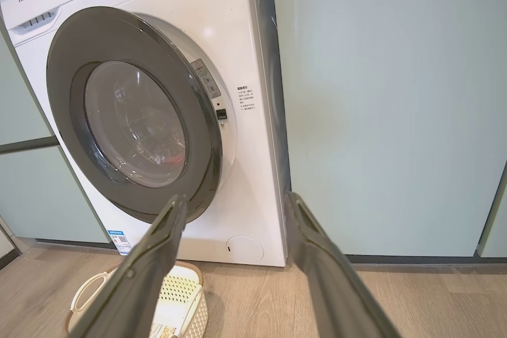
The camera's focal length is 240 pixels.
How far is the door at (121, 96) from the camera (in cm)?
52.2
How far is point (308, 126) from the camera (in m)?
0.50
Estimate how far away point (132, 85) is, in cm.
56.6
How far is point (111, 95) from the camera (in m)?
0.60
